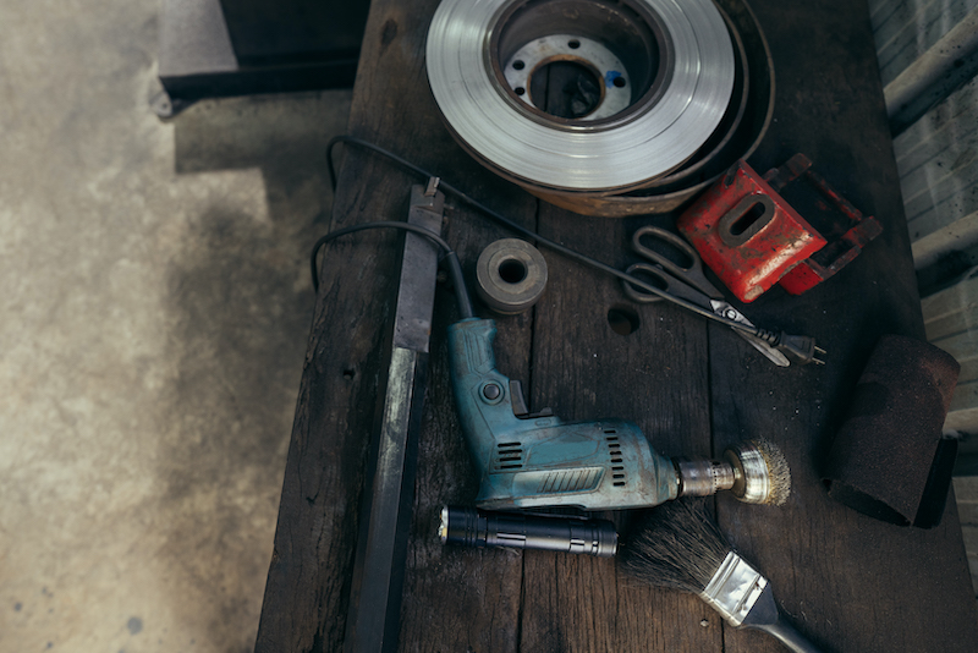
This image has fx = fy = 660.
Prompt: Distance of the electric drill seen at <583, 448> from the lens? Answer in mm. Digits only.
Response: 531

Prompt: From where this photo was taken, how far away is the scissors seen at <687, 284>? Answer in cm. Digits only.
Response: 63.3

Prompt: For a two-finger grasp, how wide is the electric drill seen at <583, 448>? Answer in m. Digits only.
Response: 0.069

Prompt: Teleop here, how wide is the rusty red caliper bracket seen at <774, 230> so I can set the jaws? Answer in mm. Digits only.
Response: 113

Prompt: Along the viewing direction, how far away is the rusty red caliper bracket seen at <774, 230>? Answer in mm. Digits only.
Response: 577

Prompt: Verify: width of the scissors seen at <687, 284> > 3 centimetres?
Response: Yes

